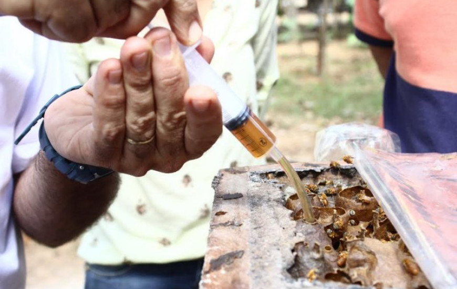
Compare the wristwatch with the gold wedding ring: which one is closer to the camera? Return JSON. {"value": "gold wedding ring"}
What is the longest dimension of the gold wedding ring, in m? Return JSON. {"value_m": 0.019}
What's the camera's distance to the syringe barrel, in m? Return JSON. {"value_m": 0.541}
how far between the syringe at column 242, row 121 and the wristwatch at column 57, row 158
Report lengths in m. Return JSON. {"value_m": 0.172}
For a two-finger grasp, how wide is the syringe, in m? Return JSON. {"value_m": 0.021}
